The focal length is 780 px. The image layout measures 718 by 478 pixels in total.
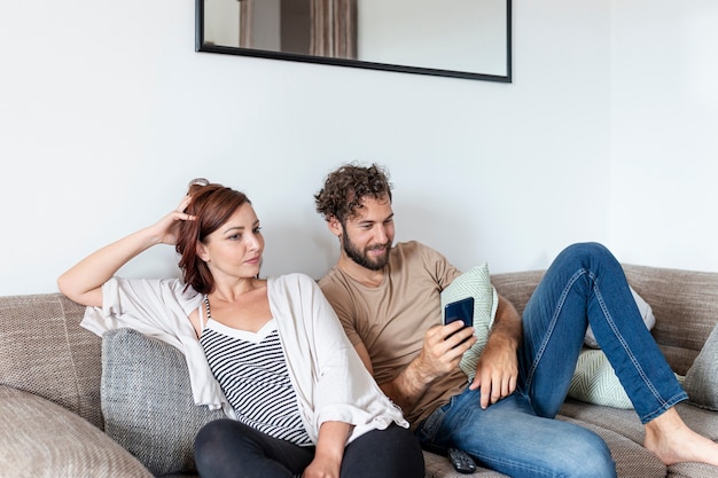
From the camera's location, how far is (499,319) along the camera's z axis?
2285mm

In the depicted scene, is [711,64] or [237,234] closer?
[237,234]

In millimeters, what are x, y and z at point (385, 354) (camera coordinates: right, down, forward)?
(76, 327, 2195)

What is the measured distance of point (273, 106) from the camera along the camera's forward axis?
8.07 feet

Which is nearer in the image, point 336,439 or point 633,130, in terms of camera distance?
point 336,439

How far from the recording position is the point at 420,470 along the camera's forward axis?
1.68m

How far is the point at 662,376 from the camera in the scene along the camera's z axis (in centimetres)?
195

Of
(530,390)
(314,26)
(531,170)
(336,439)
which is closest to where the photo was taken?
(336,439)

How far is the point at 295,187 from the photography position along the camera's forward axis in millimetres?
2512

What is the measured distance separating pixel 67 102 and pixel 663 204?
2.29 meters

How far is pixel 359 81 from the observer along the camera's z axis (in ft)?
8.65

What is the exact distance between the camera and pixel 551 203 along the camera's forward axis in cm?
319

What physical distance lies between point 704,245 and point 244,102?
6.06 feet

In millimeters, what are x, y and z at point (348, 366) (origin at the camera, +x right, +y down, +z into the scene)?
(-26, 303, 1848)

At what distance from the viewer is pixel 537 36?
10.2 ft

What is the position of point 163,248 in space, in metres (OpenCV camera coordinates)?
(-0.58, 0.03, 2.30)

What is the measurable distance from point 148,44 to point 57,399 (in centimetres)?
103

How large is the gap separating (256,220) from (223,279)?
0.18 m

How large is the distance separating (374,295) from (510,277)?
0.77m

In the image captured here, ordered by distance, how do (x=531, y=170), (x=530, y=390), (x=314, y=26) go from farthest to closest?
(x=531, y=170)
(x=314, y=26)
(x=530, y=390)

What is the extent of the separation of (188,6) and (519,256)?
159 centimetres

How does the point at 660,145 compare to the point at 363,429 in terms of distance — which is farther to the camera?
the point at 660,145

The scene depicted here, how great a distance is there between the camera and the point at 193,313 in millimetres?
1988
